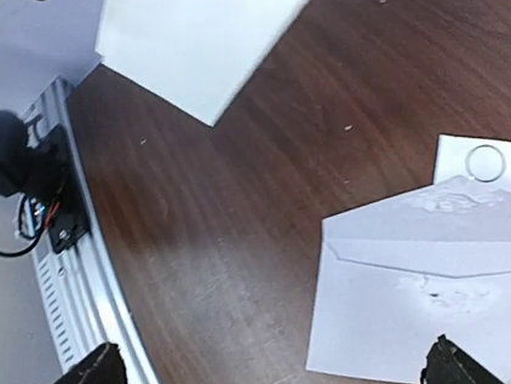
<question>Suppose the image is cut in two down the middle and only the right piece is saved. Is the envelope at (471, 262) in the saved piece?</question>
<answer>yes</answer>
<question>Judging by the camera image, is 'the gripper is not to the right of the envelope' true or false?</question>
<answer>true</answer>
